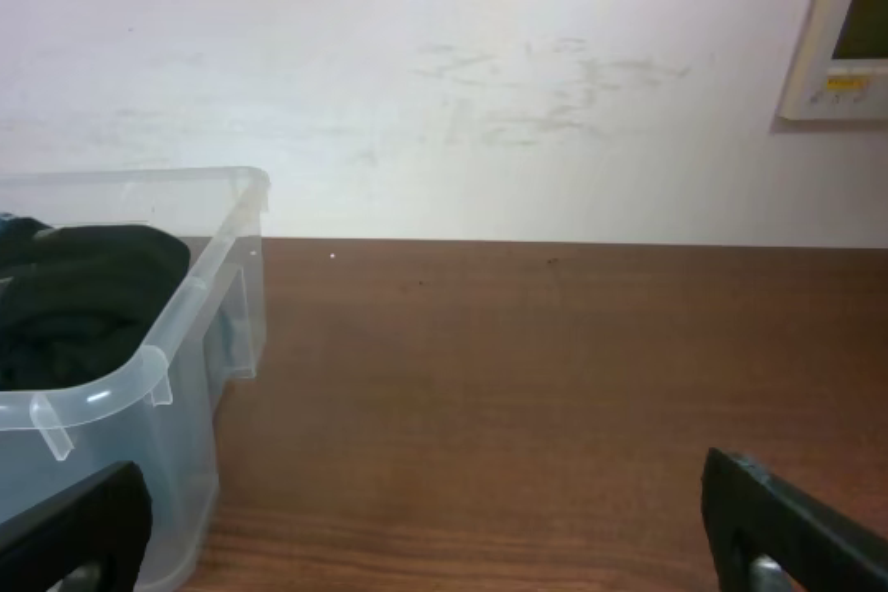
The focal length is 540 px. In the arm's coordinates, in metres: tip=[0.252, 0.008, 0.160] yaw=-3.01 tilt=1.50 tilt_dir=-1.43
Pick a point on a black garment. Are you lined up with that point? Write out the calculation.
Black garment: pixel (97, 273)
Where the gripper would land, going straight down: below the image
Offset right in the image ≈ -0.174 m
Offset up in the image ≈ 0.200 m
Image right, in the arm's axes = (cos(yaw), sin(yaw)) = (cos(-3.01), sin(-3.01)) = (-0.991, -0.131)
Image up, in the arm's axes = (-sin(yaw), cos(yaw)) = (0.131, -0.991)
Move = offset right × image right + offset up × image up = -0.174 × (-0.991, -0.131) + 0.200 × (0.131, -0.991) = (0.199, -0.175) m
Target = tip + move = (0.252, 0.008) + (0.199, -0.175) = (0.451, -0.167) m
Length of the move = √(0.199² + (-0.175)²) = 0.265 m
Lined up (within 0.02 m)? 0.265 ≥ 0.02, so no
